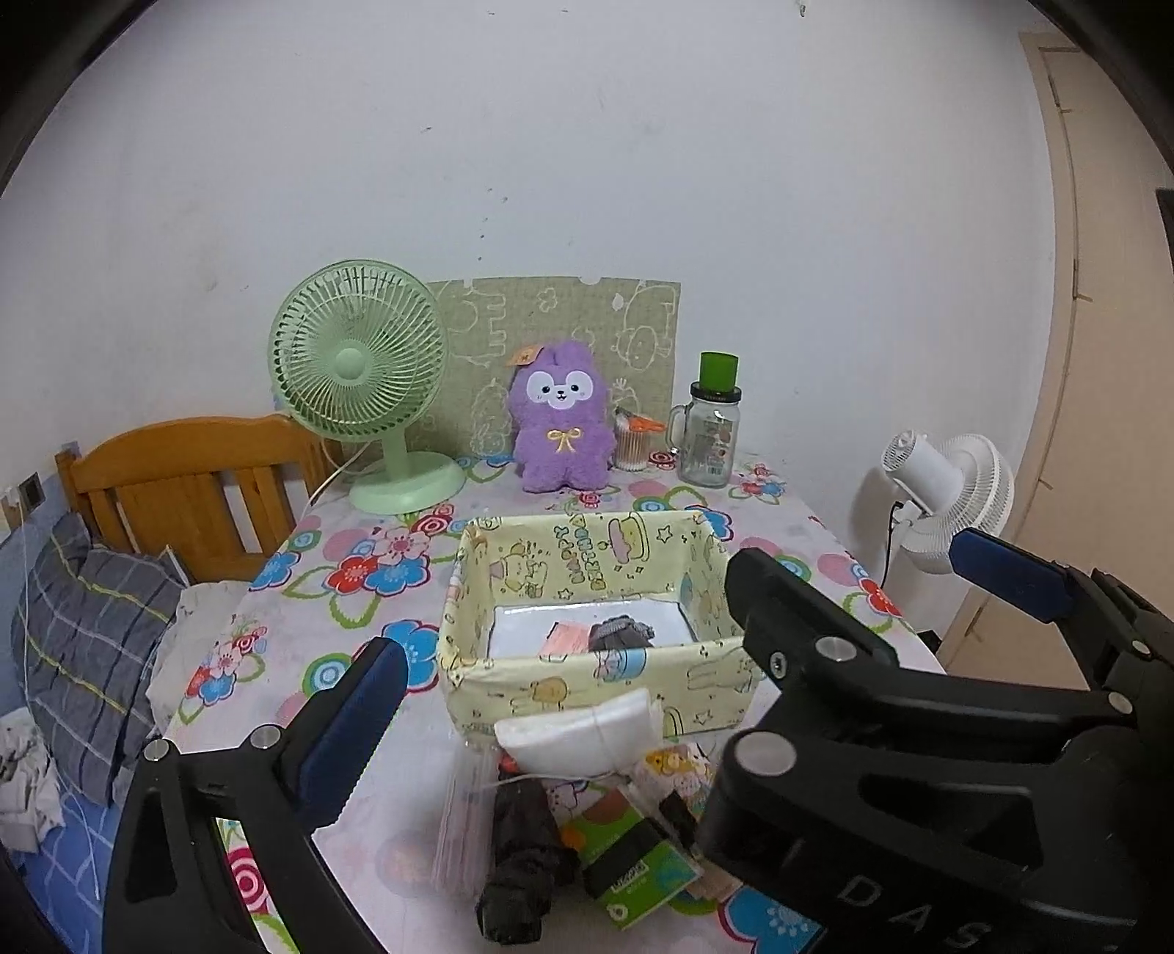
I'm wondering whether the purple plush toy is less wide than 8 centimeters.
No
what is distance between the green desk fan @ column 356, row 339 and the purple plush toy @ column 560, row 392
It comes to 28.5 centimeters.
